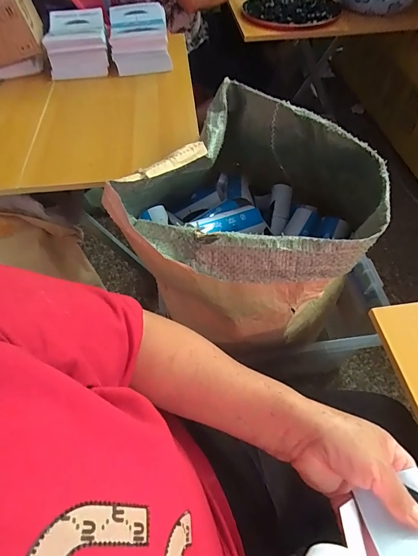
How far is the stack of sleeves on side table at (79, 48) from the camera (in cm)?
76.4
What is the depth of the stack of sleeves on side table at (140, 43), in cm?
79.4
